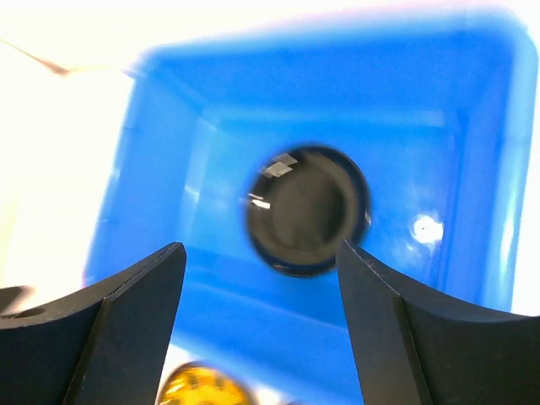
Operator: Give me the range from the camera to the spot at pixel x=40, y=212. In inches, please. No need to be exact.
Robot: Around 25 in.
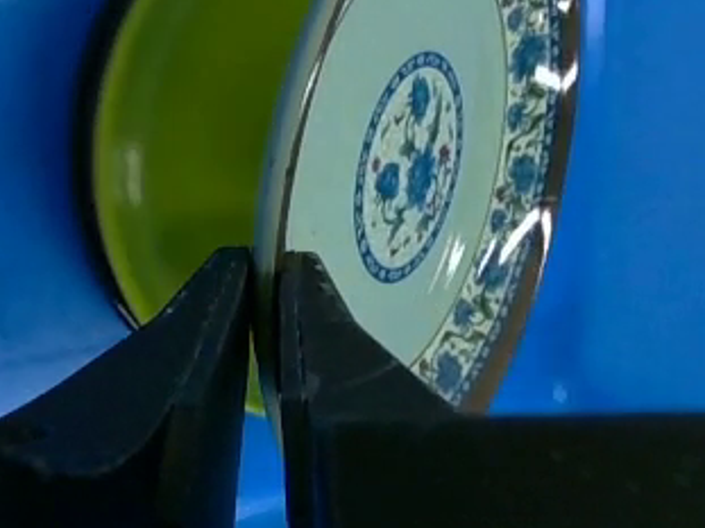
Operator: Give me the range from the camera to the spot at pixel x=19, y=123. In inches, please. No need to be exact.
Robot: Around 9 in.
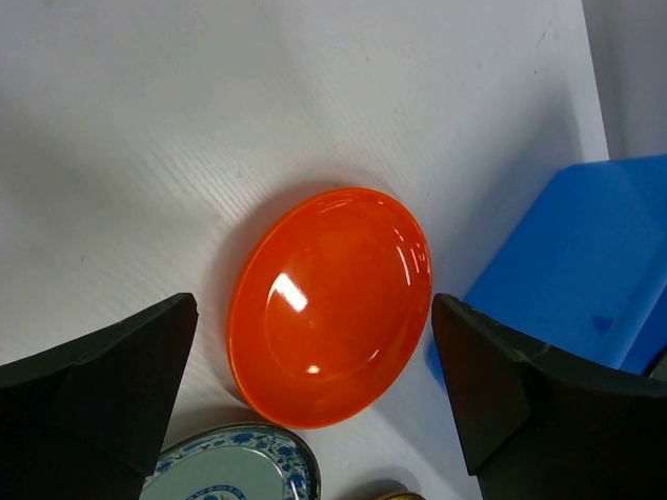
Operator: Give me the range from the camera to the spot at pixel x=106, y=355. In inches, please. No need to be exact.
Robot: Around 3 in.
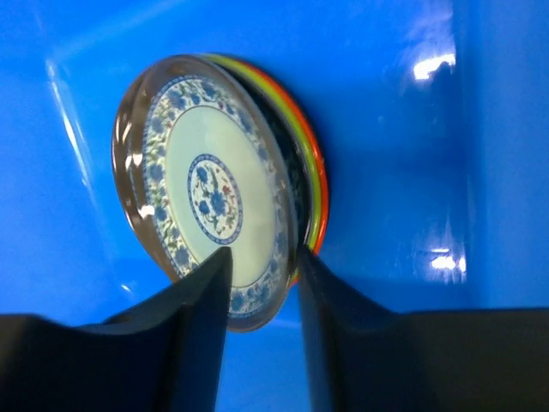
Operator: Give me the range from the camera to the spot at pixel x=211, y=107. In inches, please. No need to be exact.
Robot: Around 7 in.
